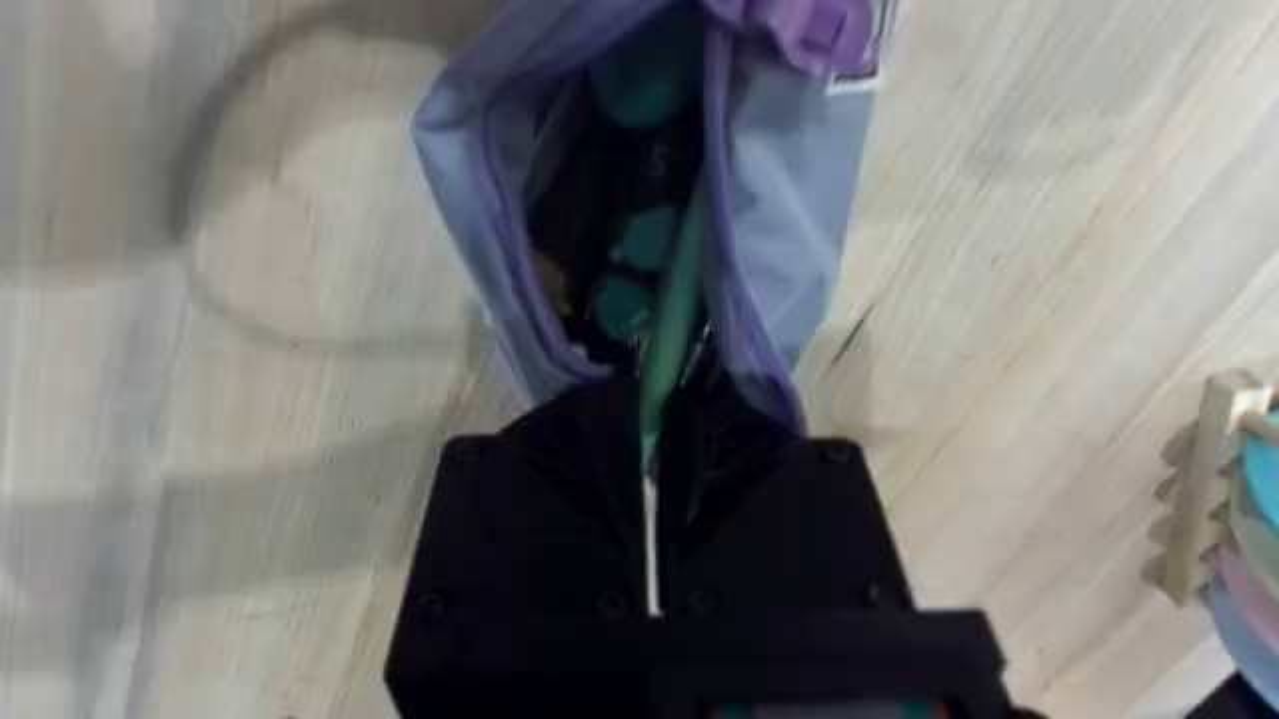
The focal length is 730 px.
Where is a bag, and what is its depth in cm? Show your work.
Pixel: (534, 126)
Endpoints: (427, 170), (848, 216)
Span in the image = √((848 − 427)² + (216 − 170)²) = 424 px
Actual span ≈ 11.2 cm
Depth = focal length × actual span ÷ span in the image = 730 × 11.2 ÷ 424 = 19.3 cm
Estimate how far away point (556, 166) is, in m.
0.225
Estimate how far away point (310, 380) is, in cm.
27.4
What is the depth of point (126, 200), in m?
0.237
